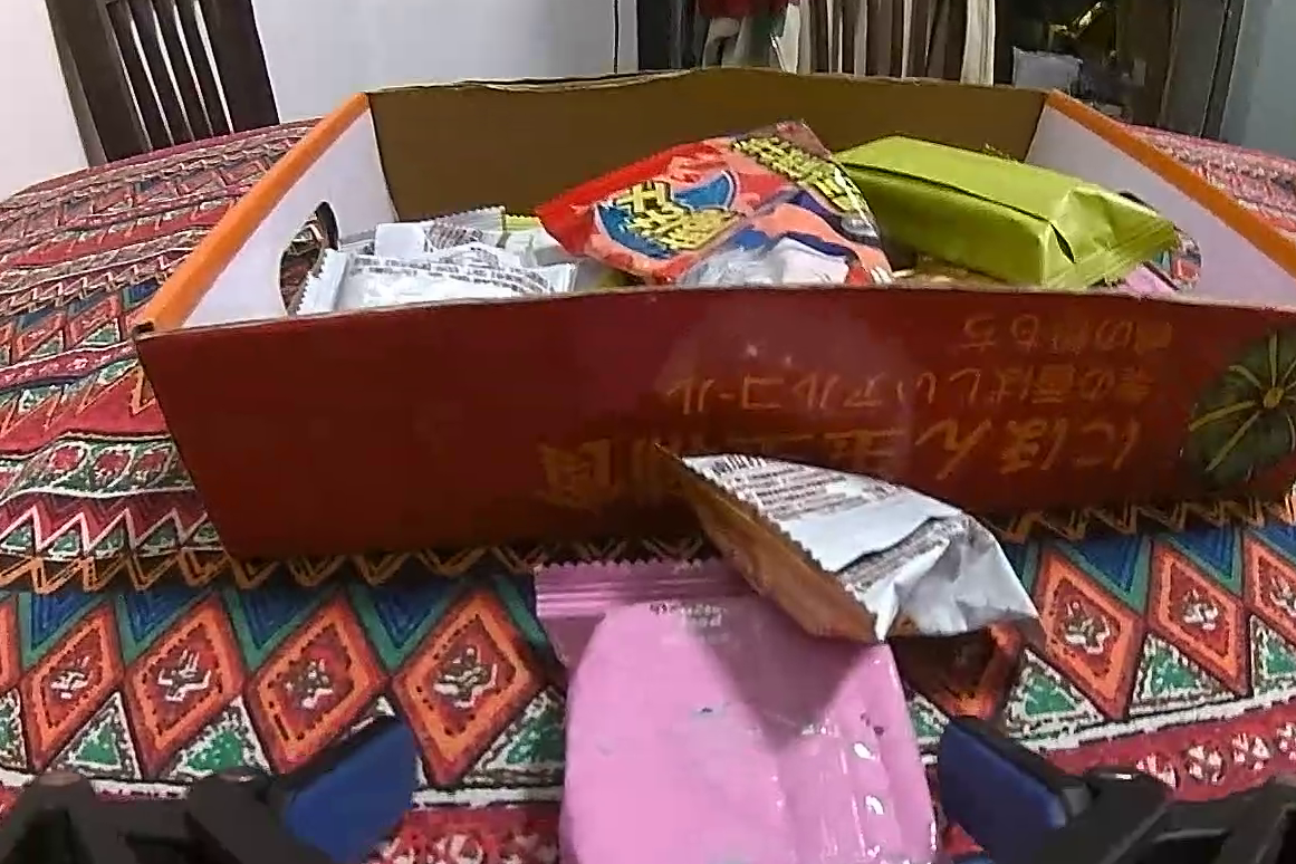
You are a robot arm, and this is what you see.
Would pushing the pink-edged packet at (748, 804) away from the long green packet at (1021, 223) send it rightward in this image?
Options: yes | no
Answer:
no
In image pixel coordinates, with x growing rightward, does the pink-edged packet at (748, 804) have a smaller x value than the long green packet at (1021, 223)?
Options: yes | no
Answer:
yes
